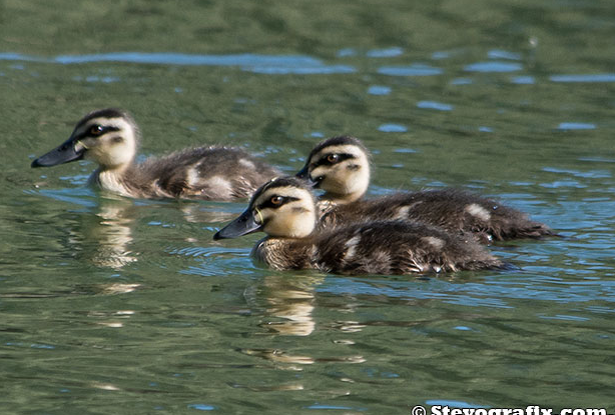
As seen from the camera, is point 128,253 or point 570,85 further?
point 570,85

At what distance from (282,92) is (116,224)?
6.77 metres

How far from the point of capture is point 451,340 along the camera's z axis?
1190cm

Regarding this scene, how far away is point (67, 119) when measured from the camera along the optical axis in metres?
22.0

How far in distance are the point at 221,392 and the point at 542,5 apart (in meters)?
18.7

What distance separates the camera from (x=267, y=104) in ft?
75.6

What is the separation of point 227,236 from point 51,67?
10548 mm

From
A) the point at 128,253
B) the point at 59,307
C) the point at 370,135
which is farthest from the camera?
the point at 370,135

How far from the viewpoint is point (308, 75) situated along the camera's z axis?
24813 mm

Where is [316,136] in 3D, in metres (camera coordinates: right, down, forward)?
(0.07, -0.55, 21.19)

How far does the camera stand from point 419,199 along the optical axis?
625 inches

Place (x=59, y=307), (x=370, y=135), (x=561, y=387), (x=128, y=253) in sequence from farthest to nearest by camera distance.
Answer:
(x=370, y=135)
(x=128, y=253)
(x=59, y=307)
(x=561, y=387)

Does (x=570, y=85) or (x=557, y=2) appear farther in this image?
(x=557, y=2)

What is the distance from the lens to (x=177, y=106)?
22973 millimetres

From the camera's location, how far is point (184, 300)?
13213 mm

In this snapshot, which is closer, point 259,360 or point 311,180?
point 259,360

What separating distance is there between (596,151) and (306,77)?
5.25 metres

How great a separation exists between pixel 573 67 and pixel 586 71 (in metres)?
0.36

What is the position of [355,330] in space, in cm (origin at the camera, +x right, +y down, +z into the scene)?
(21, 55, 1220)

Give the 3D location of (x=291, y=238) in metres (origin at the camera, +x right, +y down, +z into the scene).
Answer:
(-0.09, 0.17, 15.20)

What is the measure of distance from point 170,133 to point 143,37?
5.52 m

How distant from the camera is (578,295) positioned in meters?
13.3

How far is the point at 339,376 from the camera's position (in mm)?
11023
